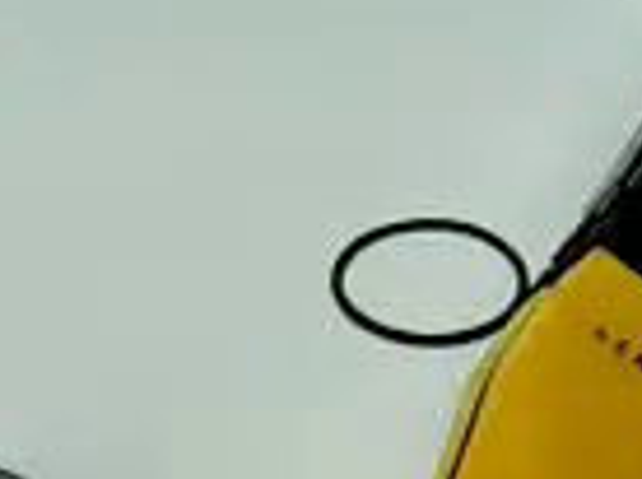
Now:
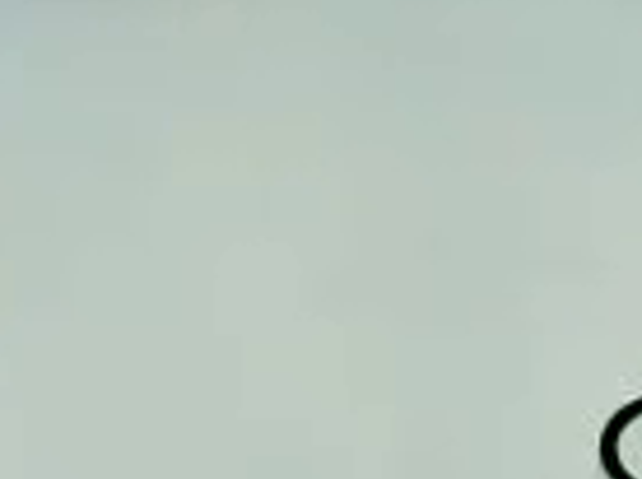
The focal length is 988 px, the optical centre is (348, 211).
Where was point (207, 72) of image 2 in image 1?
out of view
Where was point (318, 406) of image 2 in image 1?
[31, 230]
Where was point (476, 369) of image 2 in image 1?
[208, 193]
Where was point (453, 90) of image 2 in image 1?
out of view
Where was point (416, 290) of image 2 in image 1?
[162, 118]
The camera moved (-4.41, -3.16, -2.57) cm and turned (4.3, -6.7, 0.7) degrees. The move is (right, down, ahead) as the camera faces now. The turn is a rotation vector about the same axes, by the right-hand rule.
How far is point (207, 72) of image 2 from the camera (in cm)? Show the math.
In image 1: out of view, so can't triangulate
Estimated depth ≈ 51.9 cm
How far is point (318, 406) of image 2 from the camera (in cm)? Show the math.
In image 1: (31, 230)
Lens distortion: too large to triangulate
Estimated depth ≈ 28.1 cm
